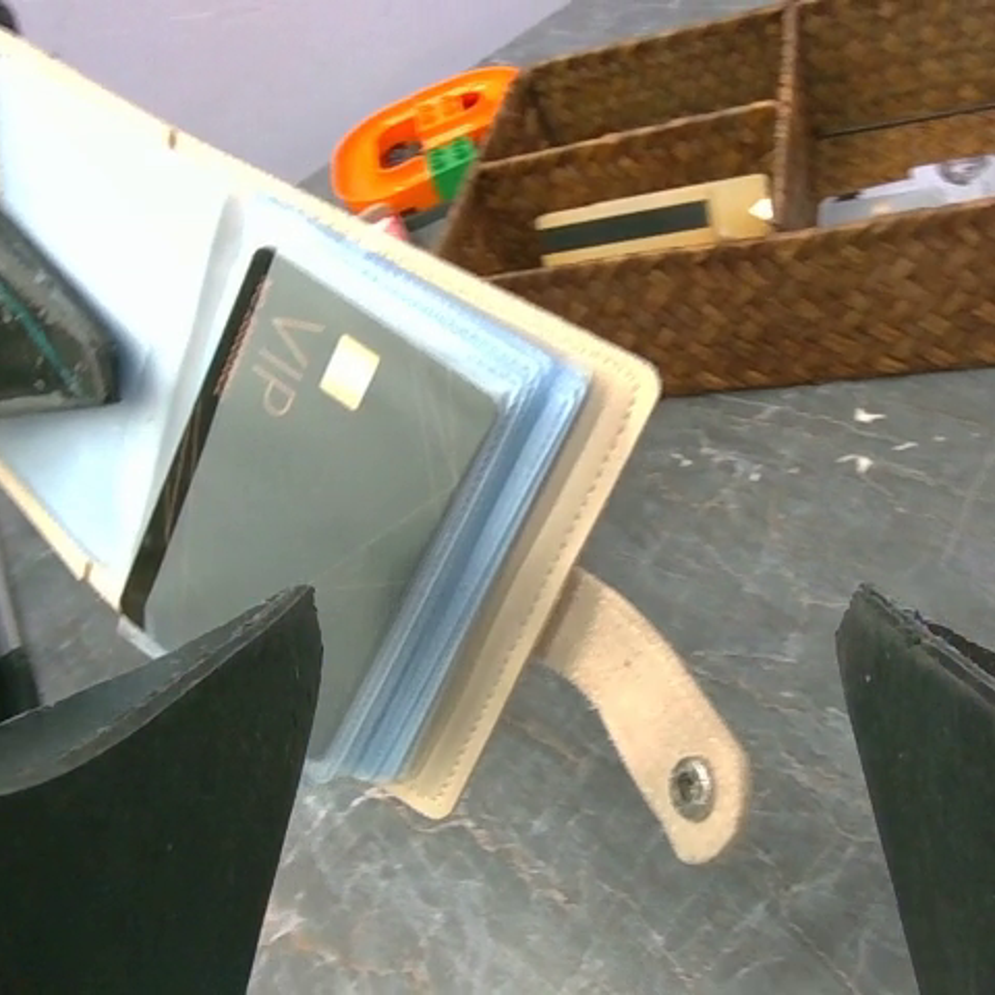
- distance, fingertips to the grey VIP credit card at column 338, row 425: 2.0 in
- lens-to-beige card holder at column 558, row 620 distance: 6.3 in
